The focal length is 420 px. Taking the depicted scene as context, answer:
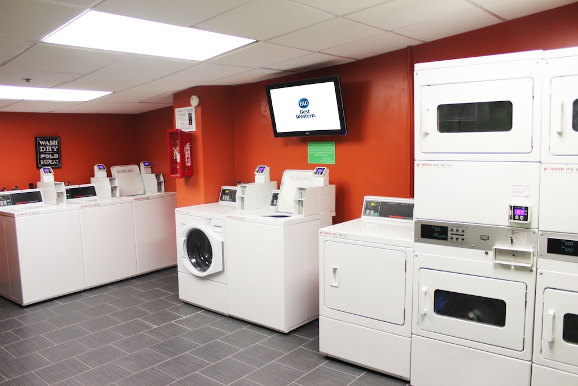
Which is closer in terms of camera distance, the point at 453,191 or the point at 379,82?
the point at 453,191

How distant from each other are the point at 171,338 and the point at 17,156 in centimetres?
398

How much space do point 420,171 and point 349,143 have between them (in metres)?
1.40

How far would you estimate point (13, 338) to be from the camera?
12.5ft

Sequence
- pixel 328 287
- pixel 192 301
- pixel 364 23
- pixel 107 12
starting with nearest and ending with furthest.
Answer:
1. pixel 107 12
2. pixel 364 23
3. pixel 328 287
4. pixel 192 301

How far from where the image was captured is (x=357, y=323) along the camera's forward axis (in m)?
3.03

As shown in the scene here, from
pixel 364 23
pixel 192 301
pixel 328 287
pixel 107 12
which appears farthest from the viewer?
pixel 192 301

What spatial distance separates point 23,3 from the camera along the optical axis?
204 centimetres

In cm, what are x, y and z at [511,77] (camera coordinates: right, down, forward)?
(123, -64, 232)

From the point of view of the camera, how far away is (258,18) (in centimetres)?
249

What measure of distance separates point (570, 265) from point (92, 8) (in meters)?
2.86

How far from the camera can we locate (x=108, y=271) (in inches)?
207

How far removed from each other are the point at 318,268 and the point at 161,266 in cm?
276

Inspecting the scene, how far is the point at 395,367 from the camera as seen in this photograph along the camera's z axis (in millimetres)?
2863

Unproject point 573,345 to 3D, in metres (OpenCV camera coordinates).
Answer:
(1.52, 0.82, 2.25)

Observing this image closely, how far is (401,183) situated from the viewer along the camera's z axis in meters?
3.62

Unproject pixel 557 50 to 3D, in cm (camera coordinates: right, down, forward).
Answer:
(141, -75, 221)

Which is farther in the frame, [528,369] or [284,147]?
[284,147]

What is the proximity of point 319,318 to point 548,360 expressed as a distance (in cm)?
148

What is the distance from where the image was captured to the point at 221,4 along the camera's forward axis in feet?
7.30

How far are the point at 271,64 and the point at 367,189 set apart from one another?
1437 mm

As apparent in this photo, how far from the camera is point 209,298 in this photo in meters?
4.24

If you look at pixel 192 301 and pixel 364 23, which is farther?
pixel 192 301
